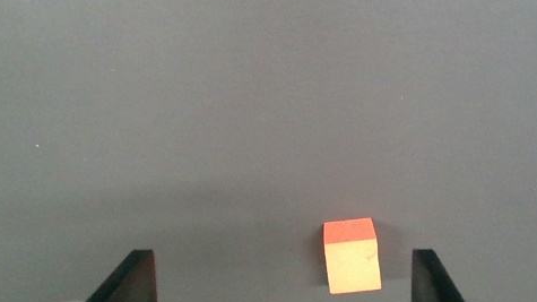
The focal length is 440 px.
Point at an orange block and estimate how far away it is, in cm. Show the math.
Position in the image: (349, 239)
Opposite edges: (348, 219), (355, 290)
Size in pixels = √((355 - 348)² + (290 - 219)²) = 71 px
Actual size ≈ 8.3 cm
Depth = focal length · actual size / size in pixels = 440 · 8.3 / 71 = 51.4 cm
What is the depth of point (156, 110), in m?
0.542
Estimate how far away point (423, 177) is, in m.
0.543
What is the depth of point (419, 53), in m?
0.521
